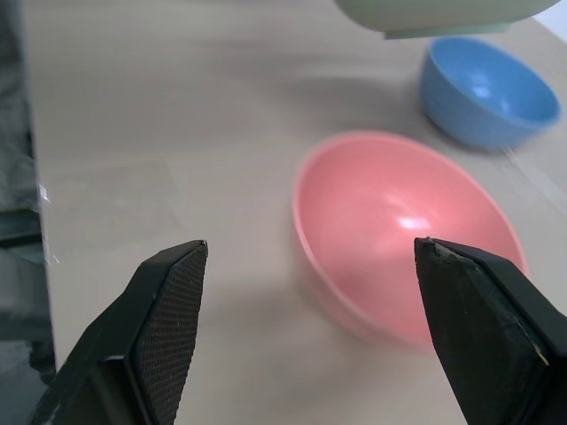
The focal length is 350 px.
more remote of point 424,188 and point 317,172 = Point 424,188
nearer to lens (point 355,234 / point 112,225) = Point 112,225
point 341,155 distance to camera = 20.6 centimeters
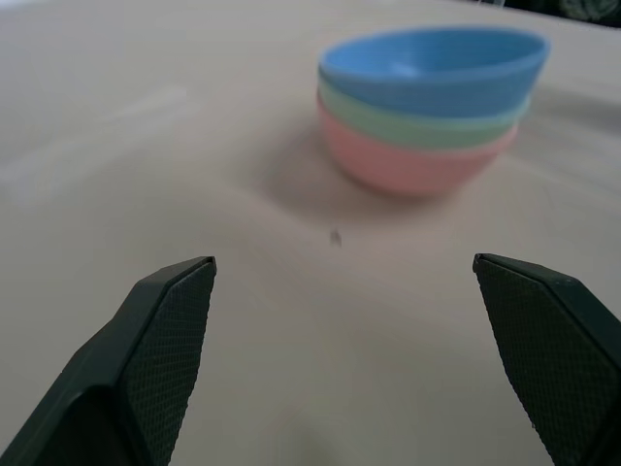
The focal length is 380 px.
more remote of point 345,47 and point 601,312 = Point 345,47
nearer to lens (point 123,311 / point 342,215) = Point 123,311
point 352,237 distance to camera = 22.8 centimeters
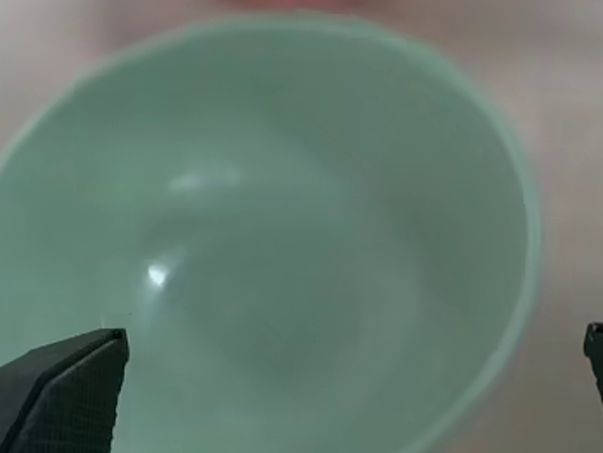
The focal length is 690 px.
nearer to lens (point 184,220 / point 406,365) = Point 406,365
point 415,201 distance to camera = 19.3 centimeters
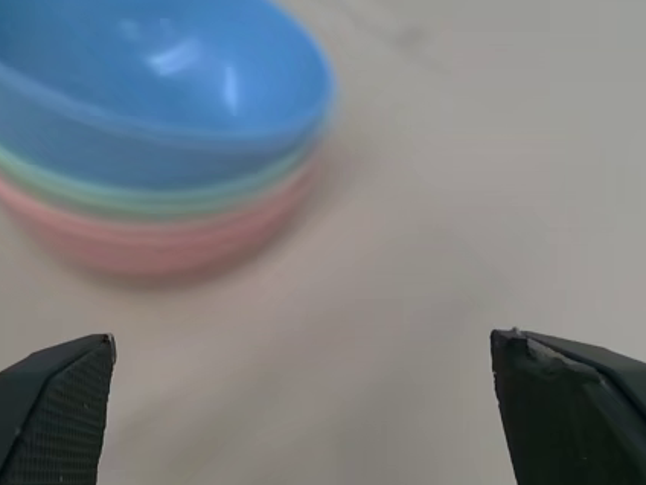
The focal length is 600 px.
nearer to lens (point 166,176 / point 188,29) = Point 166,176
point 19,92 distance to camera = 15.6 centimeters
